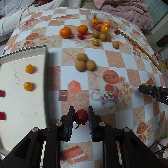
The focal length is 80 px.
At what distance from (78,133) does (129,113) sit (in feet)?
0.500

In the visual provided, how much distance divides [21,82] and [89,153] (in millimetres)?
252

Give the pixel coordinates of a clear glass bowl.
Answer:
(114,25)

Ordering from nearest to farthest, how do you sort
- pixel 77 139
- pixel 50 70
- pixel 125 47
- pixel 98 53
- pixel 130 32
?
pixel 77 139, pixel 50 70, pixel 98 53, pixel 125 47, pixel 130 32

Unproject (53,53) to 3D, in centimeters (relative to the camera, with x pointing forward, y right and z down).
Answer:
(20.3, -8.4, -8.7)

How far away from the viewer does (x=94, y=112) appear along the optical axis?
7.05 inches

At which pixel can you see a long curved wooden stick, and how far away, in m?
(141,49), 0.290 m

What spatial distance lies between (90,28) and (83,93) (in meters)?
0.239

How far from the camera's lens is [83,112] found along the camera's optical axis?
114 mm

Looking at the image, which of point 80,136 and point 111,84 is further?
point 111,84

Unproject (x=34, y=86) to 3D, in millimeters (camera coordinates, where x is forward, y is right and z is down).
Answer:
(165, -117, 5)

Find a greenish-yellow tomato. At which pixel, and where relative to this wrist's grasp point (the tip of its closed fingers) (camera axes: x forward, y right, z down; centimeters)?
[96,42], offset (9.3, 4.3, -17.1)

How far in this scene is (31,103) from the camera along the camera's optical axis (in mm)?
152

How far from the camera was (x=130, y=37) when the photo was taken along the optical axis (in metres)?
0.292

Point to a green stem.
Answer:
[77, 126]

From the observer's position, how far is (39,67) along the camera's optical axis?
0.181 m

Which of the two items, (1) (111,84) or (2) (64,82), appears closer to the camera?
(2) (64,82)

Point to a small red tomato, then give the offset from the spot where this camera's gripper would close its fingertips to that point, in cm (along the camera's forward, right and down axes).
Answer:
(80,36), offset (9.4, -0.4, -19.4)

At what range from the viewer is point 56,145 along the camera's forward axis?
43 mm

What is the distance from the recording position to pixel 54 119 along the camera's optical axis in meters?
0.157

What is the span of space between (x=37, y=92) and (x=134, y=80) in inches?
11.39

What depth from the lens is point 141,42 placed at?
32.5cm
